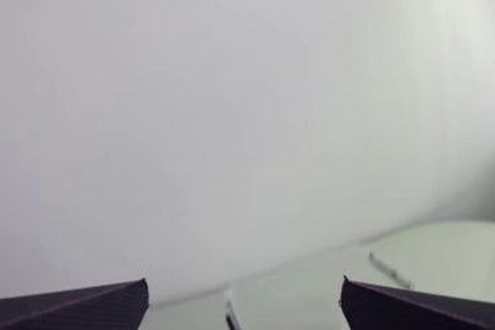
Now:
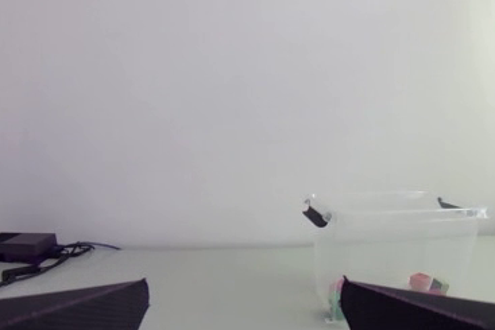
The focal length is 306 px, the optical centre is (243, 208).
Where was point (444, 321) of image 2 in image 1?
on the gripper
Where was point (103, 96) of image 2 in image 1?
out of view
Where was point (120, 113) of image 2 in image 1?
[15, 200]
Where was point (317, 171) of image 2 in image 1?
[235, 212]
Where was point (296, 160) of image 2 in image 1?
[210, 208]
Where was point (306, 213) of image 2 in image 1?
[229, 325]
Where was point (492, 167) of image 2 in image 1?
[427, 155]
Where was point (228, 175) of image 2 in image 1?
[143, 239]
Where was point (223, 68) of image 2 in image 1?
[107, 123]
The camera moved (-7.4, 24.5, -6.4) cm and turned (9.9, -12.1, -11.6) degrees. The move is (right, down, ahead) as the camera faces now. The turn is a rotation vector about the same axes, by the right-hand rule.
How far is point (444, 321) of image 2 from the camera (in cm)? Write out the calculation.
In image 1: it moves with the camera, so can't triangulate
Estimated depth ≈ 5.7 cm
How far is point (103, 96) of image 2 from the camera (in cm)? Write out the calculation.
In image 1: out of view, so can't triangulate
Estimated depth ≈ 73.0 cm
